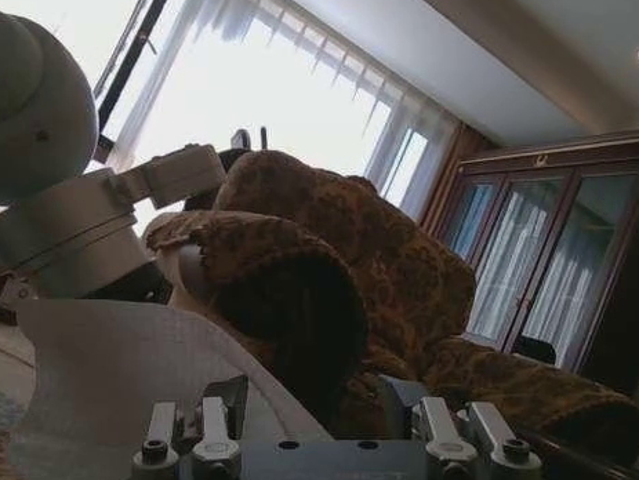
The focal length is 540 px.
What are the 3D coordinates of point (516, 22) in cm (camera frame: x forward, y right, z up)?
(321.4, 112.3, 124.0)

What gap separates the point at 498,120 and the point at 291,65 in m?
1.50

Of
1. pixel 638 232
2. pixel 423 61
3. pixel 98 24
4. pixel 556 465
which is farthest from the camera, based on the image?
pixel 423 61

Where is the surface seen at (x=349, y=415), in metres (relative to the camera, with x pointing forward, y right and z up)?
(1.016, 0.057, -0.336)

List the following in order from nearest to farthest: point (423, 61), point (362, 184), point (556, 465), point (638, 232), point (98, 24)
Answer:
point (556, 465), point (362, 184), point (638, 232), point (98, 24), point (423, 61)

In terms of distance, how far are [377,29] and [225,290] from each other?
9.833 feet

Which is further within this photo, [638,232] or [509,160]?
[509,160]

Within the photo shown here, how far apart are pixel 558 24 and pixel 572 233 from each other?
1155 millimetres

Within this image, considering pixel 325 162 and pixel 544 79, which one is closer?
pixel 544 79

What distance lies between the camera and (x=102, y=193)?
10.84 inches

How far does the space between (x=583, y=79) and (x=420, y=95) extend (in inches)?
45.28

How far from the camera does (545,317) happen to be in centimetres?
293.7

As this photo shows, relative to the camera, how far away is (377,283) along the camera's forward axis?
168.8 cm

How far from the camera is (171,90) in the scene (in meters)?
3.40

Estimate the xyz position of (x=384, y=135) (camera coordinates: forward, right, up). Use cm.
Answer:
(406.7, 47.1, 76.3)

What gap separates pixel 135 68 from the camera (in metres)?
3.29

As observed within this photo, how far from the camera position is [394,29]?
3391mm

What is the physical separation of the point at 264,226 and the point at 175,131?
267.8cm

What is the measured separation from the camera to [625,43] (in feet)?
9.92

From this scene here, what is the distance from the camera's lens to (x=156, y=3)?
3293 millimetres

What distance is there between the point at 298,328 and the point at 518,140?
3.54 metres

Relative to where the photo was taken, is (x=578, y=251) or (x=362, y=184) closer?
(x=362, y=184)

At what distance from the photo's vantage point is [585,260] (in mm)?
2881
